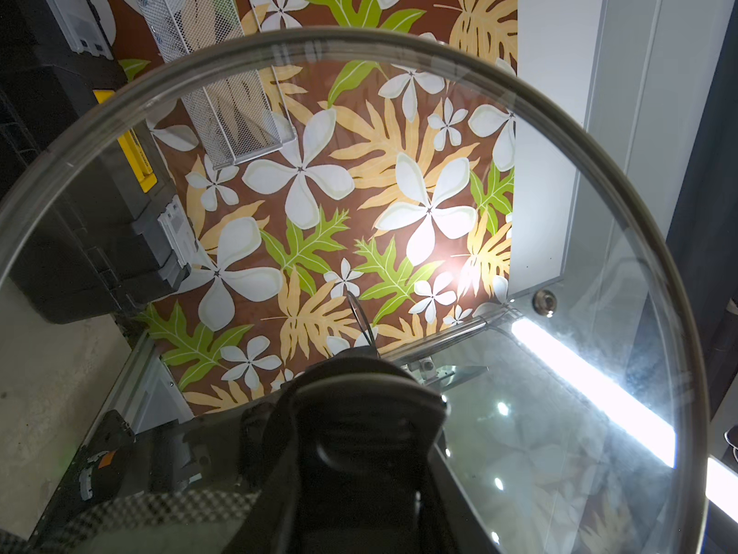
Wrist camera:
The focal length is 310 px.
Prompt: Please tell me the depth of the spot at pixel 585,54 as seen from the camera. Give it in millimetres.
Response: 760 millimetres or so.

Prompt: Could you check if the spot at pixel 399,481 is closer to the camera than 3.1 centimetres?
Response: No

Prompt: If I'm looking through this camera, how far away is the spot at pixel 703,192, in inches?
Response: Estimated at 62.7 inches.

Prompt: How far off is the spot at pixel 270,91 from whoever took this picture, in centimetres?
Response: The camera is 56.5 centimetres from the spot at pixel 270,91.

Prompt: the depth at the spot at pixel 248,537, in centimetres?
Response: Around 6.1 centimetres.

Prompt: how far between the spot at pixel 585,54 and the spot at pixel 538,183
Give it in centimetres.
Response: Estimated: 29.7 centimetres.

